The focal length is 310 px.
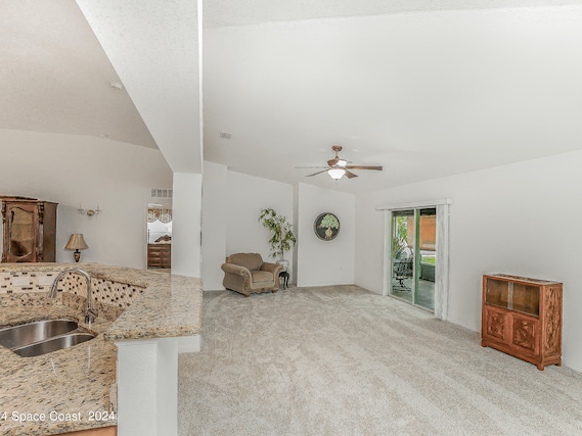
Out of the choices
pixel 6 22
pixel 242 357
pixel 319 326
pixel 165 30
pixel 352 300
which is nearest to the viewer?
pixel 165 30

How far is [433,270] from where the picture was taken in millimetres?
6156

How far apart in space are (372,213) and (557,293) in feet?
12.9

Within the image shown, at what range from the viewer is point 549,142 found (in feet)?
10.2

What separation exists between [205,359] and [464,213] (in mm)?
4014

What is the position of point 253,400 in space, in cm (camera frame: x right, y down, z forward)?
(-31, 150, 255)

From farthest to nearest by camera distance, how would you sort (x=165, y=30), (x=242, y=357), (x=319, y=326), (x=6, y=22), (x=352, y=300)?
(x=352, y=300) > (x=319, y=326) > (x=242, y=357) > (x=6, y=22) > (x=165, y=30)

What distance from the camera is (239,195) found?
7329mm

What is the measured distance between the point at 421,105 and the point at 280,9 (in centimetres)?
159

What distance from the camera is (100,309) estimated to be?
200cm

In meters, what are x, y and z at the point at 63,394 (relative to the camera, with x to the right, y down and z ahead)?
(-0.76, 0.59, 1.06)

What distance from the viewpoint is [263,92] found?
300 centimetres

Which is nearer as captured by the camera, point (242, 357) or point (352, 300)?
point (242, 357)

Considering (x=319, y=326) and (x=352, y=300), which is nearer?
(x=319, y=326)

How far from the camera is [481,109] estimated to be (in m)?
2.70

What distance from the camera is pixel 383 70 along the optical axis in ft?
7.72

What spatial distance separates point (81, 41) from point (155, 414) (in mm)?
2837

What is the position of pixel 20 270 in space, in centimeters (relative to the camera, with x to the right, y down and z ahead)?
(-185, 36, 218)

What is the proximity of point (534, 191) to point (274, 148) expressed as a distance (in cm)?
345

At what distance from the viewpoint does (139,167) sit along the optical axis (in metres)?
6.21

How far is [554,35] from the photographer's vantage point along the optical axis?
1746mm

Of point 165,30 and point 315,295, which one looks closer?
point 165,30

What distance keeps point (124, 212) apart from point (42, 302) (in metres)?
4.27
